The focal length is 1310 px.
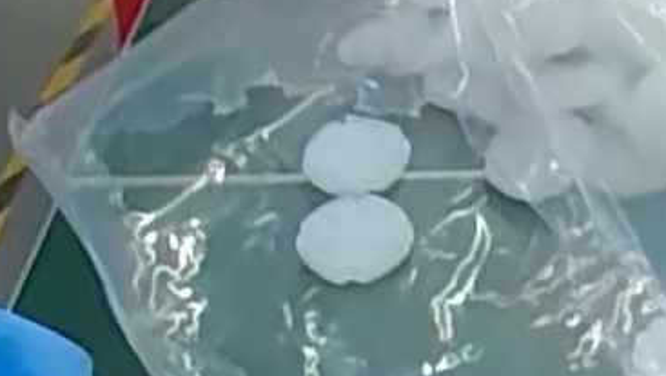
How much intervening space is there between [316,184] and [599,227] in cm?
10.3

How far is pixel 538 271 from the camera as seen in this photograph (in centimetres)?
42.2

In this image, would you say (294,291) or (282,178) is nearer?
(294,291)

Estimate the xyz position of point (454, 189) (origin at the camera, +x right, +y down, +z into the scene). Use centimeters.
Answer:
(4.3, 0.1, 45.8)

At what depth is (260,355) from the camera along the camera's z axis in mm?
405

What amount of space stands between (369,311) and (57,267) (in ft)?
0.363

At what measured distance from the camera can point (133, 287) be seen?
42.6 cm

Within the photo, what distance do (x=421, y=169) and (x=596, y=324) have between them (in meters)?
0.099

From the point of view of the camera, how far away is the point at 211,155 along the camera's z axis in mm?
488

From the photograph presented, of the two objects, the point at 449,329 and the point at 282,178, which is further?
the point at 282,178

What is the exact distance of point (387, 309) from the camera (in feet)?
1.375

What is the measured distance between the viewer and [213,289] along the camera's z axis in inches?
17.16

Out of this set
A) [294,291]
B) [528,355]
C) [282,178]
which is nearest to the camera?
[528,355]

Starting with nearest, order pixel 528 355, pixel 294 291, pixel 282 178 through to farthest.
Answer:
pixel 528 355, pixel 294 291, pixel 282 178

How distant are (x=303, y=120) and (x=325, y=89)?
0.018 metres

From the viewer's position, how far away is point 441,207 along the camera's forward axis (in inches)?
17.89

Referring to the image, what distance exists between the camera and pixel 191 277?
0.437m

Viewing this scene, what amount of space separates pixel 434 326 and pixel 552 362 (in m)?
0.041

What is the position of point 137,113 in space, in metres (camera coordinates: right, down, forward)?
(-0.063, -0.024, 0.424)

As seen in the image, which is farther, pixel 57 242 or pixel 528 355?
pixel 57 242

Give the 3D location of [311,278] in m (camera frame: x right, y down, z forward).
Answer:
(-0.007, 0.030, 0.435)

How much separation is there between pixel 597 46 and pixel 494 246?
0.090 m

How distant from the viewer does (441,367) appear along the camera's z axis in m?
0.396
